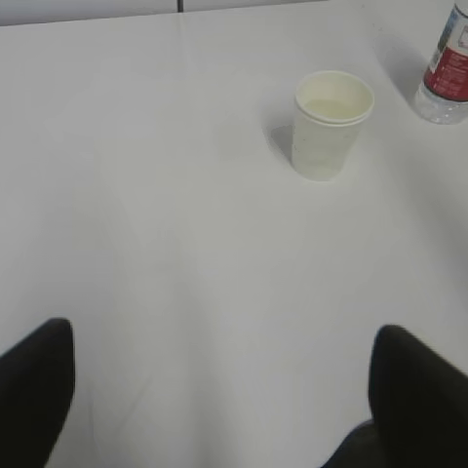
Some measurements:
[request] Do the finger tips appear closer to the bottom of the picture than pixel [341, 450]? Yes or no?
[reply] No.
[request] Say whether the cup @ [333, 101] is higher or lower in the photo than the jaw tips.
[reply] Higher.
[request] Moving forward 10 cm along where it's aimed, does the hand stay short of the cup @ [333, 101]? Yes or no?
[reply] Yes.
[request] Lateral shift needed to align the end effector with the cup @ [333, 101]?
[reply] 10 cm right.
